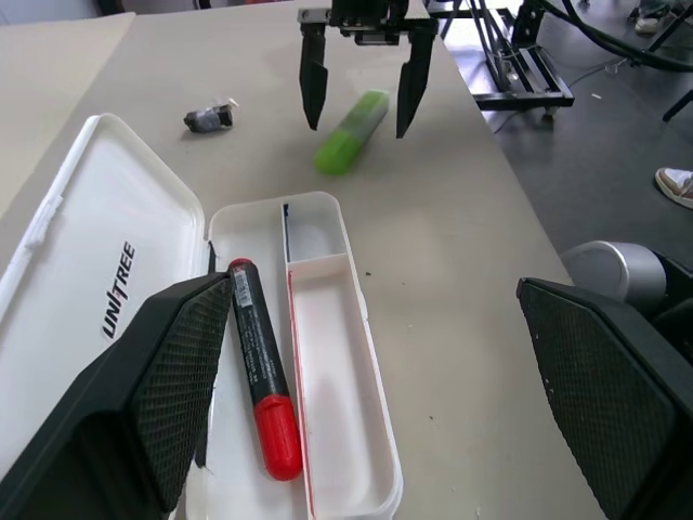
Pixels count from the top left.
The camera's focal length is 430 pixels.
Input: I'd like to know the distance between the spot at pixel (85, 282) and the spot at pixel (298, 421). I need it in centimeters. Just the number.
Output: 11.1
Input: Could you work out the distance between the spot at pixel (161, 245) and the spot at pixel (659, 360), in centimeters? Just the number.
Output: 22.6
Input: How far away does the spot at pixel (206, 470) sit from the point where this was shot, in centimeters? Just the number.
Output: 18.6
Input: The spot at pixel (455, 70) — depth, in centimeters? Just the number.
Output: 41.9
